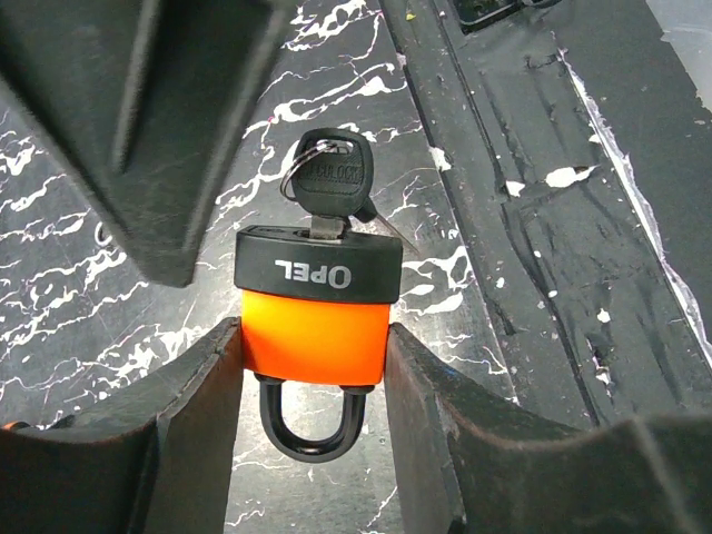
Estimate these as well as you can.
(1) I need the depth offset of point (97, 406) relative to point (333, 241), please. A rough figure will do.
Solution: -2 inches
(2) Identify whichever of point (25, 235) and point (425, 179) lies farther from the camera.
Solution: point (25, 235)
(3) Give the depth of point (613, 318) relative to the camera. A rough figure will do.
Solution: 11 inches
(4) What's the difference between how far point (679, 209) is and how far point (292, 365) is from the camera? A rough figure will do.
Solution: 6 inches
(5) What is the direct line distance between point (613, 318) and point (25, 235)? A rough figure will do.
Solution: 21 inches
